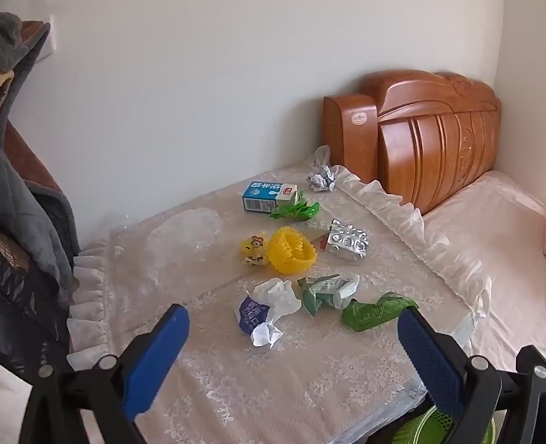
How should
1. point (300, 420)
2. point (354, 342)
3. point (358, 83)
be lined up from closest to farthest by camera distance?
point (300, 420)
point (354, 342)
point (358, 83)

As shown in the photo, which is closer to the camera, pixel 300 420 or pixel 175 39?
pixel 300 420

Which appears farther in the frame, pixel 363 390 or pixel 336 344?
pixel 336 344

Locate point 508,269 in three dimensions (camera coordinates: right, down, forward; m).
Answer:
(0.961, 0.174, 0.704)

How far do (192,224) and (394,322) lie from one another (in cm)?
44.3

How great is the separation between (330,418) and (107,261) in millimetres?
532

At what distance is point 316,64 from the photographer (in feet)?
1.91

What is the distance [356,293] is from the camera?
389 millimetres

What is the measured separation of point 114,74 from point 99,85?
0.04 metres

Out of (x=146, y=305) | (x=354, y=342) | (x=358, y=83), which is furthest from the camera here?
(x=358, y=83)

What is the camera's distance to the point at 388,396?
25.7 centimetres

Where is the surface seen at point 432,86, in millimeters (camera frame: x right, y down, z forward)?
(550, -498, 690)

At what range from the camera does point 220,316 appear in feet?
1.24

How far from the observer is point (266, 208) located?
0.54 m

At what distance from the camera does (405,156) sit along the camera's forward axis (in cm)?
71.7

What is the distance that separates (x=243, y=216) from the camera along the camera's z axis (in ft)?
1.82

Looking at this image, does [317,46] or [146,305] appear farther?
[317,46]

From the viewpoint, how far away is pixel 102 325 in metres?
0.36

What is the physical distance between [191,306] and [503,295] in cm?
101.4

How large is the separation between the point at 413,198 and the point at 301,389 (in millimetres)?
779

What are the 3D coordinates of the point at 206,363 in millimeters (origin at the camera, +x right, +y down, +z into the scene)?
(-100, 200, 319)

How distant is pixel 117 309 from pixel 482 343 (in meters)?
0.96

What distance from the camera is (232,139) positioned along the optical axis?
60.5 cm
